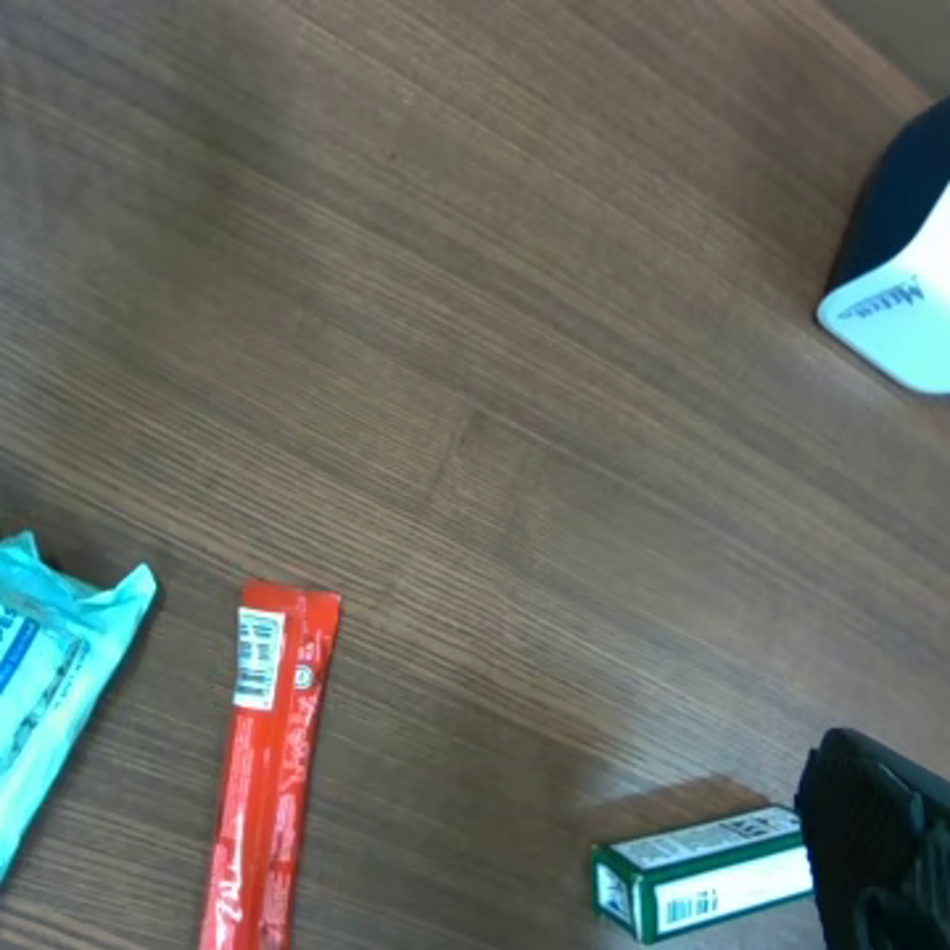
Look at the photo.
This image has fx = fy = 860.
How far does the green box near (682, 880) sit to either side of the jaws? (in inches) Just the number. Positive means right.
4
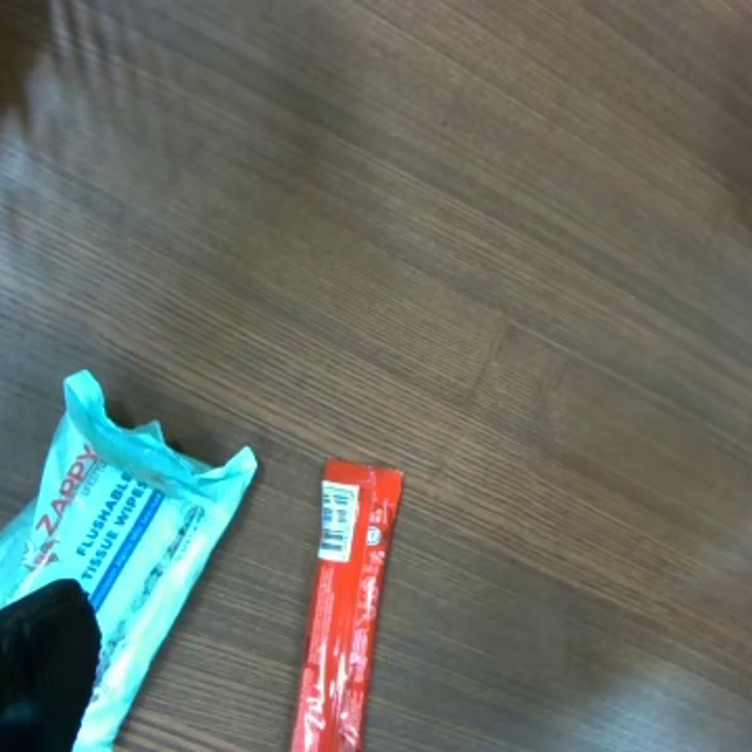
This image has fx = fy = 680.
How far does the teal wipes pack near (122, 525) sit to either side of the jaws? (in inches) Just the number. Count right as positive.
-4
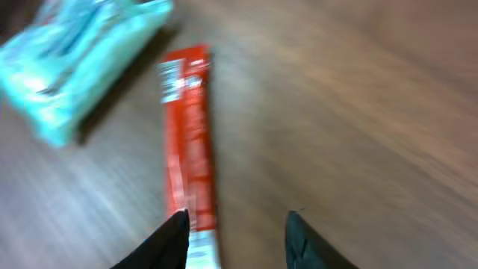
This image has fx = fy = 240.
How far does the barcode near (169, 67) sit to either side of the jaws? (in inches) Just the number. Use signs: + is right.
-2
